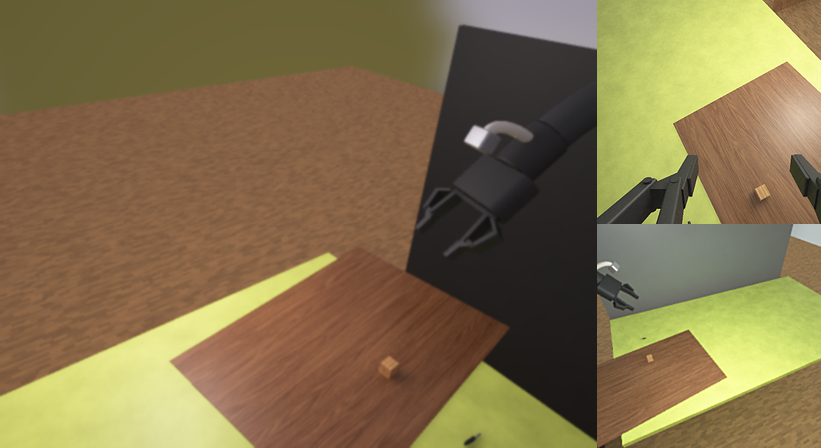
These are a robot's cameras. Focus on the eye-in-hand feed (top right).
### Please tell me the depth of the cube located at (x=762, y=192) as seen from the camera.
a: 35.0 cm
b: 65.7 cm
a: 35.0 cm

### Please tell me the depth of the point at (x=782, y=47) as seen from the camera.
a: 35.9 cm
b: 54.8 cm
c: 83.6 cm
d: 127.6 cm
b: 54.8 cm

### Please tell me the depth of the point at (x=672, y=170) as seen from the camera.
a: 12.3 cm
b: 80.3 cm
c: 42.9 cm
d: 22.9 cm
c: 42.9 cm

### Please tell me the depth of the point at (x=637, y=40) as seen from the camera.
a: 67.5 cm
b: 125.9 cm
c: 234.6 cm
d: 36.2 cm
a: 67.5 cm

